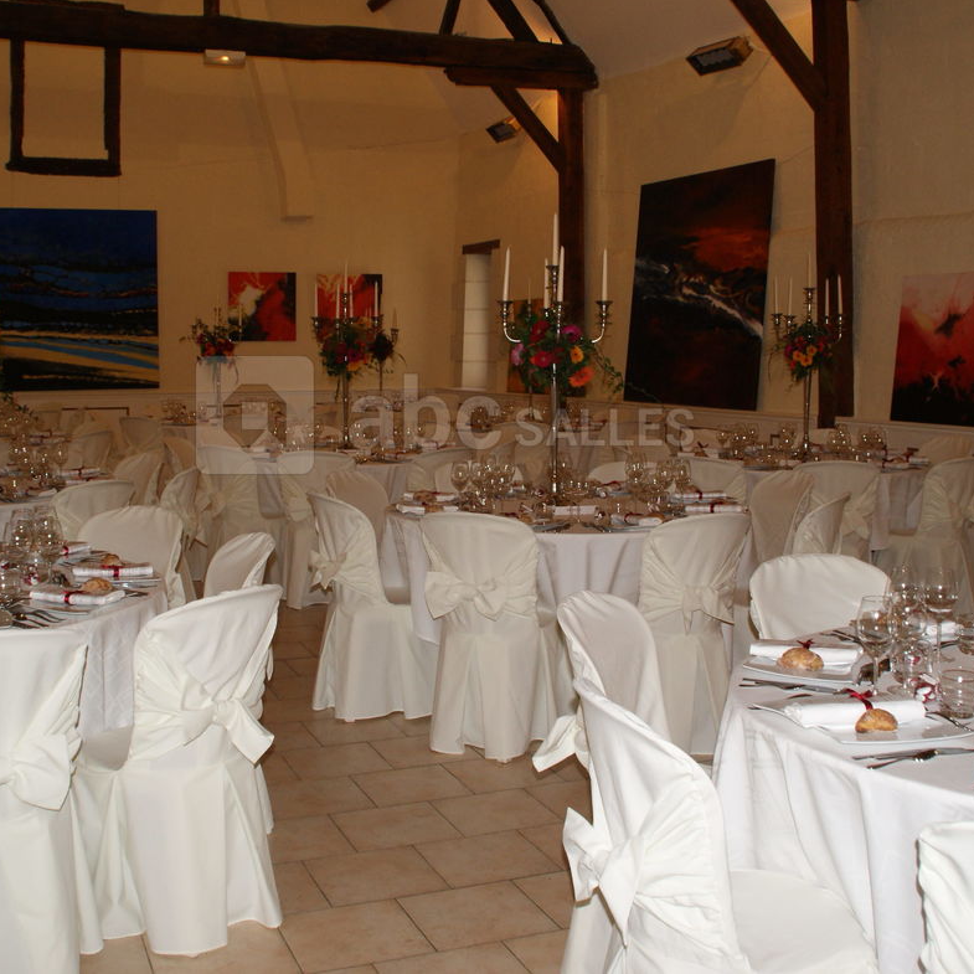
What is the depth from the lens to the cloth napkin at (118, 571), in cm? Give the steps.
Edges: (71, 570), (155, 573)
Actual size parallel to the image plane: about 25.2 cm
Size in the image = sqrt((155 - 71)^2 + (573 - 570)^2) = 84 px
Focal length: about 1250 px
Depth = focal length * actual size / size in the image = 1250 * 25.2 / 84 = 375.0 cm
